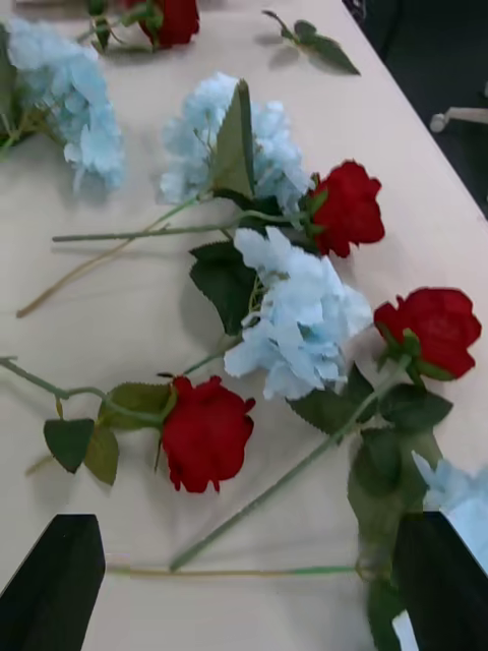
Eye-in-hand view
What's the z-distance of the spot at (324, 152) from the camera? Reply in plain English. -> 479 millimeters.
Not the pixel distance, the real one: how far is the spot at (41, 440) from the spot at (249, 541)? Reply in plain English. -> Looks like 180 millimeters.
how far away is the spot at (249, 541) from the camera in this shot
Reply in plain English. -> Roughly 299 millimeters.
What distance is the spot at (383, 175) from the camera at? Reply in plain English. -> Its depth is about 473 millimeters.
